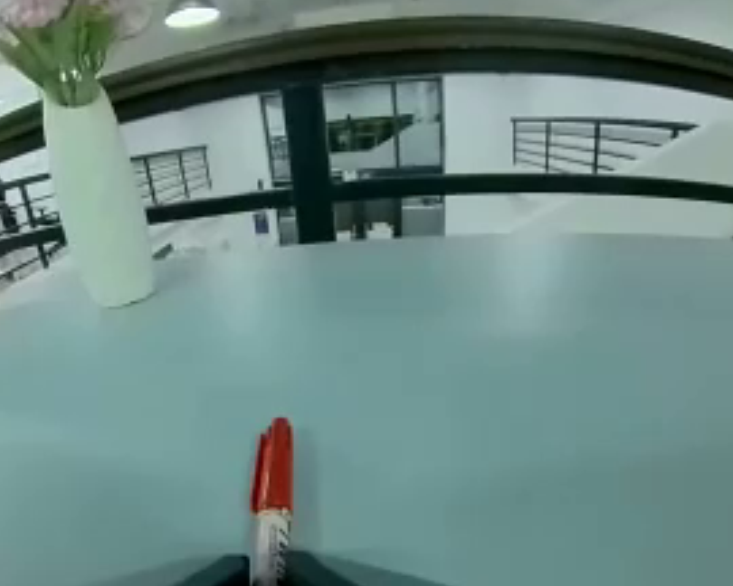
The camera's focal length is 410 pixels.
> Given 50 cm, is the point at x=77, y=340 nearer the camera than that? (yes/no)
Yes.
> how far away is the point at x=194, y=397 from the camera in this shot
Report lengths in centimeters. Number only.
20.5
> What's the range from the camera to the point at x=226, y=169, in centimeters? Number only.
766.0
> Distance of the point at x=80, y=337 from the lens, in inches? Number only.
11.1
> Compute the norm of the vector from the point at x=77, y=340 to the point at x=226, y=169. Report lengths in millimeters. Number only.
8147
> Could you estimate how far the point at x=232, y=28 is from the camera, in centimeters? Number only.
567.4
